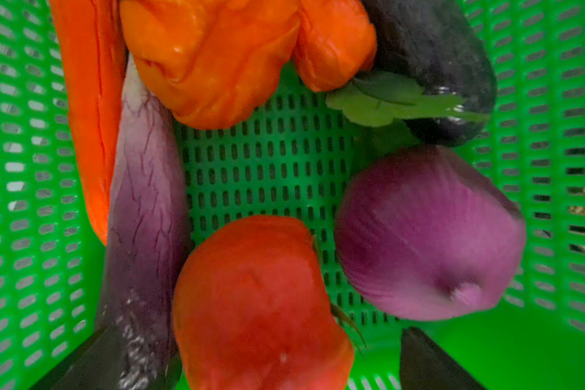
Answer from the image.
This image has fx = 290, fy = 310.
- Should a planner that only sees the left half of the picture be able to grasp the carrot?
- Yes.
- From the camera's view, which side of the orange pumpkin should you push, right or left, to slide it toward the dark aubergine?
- Left.
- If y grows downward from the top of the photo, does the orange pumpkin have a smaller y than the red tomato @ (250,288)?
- Yes.
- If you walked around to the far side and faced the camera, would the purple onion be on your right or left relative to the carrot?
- Left.
